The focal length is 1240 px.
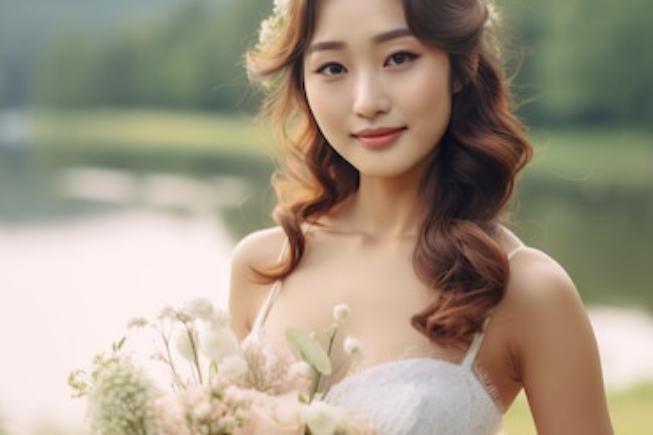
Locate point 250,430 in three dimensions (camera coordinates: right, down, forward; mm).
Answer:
(-115, 322, 1870)

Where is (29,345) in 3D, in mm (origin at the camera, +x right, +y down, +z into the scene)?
(-3331, 1443, 14078)

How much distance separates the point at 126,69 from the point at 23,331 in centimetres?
2513

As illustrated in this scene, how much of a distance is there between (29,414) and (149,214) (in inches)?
615

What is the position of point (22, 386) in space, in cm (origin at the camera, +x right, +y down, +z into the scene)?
(-290, 161, 1195)

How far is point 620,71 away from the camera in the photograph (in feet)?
118

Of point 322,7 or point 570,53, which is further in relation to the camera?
point 570,53

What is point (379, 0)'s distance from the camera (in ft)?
7.30

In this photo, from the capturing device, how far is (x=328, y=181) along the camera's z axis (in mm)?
2577

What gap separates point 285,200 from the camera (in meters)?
2.63

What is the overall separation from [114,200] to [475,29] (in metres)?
25.1

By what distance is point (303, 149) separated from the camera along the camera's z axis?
2602 millimetres

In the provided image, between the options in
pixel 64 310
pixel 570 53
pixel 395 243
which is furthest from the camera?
pixel 570 53

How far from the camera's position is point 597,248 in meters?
23.3

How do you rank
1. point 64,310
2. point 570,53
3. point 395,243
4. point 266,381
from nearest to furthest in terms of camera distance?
point 266,381
point 395,243
point 64,310
point 570,53

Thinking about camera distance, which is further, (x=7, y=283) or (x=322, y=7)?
(x=7, y=283)

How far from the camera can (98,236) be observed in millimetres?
20986

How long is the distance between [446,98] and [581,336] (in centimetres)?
50

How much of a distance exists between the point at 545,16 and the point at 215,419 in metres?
38.5

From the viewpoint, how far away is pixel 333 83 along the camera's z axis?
7.40ft

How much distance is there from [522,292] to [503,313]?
53 mm

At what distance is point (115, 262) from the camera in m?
18.9

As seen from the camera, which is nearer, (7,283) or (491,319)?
(491,319)
